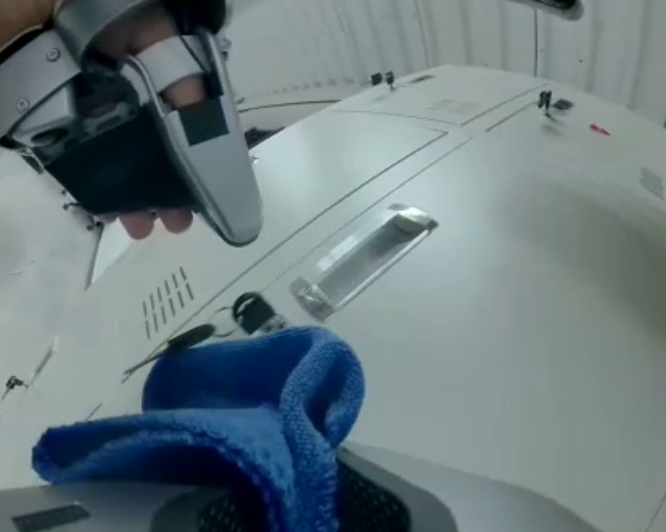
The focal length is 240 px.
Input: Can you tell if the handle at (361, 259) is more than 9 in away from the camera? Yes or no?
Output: no
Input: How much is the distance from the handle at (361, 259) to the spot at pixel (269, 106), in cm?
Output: 364.9 cm
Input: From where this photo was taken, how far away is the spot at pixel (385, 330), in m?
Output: 0.128 m
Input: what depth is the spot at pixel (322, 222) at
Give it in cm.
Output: 20.4 cm
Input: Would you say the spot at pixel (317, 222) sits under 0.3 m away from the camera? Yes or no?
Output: yes
